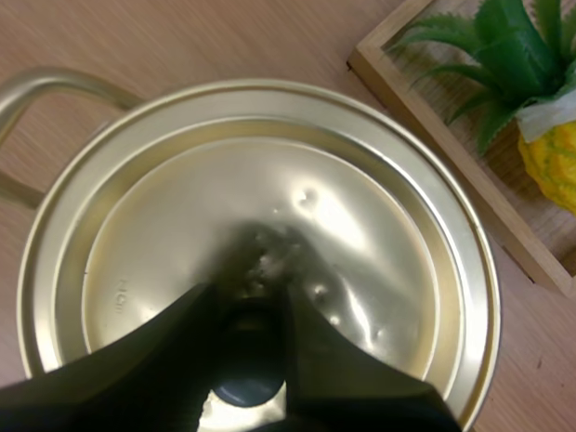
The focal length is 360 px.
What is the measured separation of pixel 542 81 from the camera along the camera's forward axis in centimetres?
13.3

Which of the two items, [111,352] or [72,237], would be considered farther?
[72,237]

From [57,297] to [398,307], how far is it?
4.75 inches

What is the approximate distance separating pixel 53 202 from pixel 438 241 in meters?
0.131

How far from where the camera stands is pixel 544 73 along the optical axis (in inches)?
5.23

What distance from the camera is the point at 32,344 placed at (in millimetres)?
128

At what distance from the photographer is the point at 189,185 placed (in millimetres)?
123

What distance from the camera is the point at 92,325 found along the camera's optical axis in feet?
0.439

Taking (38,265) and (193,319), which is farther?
(38,265)

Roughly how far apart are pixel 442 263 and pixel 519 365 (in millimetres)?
133

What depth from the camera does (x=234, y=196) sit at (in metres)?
0.123

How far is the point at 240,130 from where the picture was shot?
0.392 feet

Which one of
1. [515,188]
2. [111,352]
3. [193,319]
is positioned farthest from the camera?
[515,188]

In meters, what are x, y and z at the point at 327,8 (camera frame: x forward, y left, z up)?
(0.180, -0.020, 0.105)

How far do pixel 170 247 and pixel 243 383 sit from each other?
5.1 cm

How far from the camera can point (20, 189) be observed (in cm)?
12.2

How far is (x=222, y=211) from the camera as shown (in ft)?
0.407

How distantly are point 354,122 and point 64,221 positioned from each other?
10.3cm

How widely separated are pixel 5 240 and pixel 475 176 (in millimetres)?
250

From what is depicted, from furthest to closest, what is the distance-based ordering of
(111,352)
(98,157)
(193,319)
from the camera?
(98,157), (193,319), (111,352)

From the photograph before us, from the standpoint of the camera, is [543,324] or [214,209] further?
[543,324]

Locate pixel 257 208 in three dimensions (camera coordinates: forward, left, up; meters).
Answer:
(0.123, 0.010, 0.003)

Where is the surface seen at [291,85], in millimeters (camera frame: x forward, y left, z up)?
(113, -1, 41)
